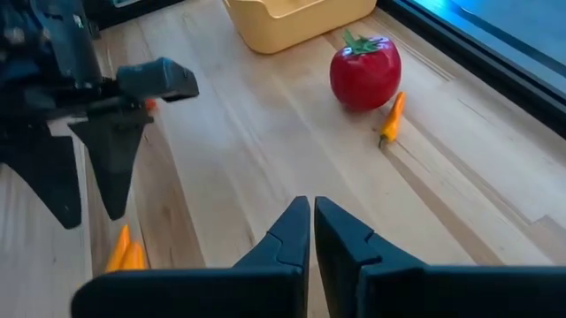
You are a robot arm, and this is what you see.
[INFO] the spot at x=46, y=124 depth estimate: 0.209 meters
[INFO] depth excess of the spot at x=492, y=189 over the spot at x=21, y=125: 0.038 meters
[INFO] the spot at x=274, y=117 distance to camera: 0.301 meters
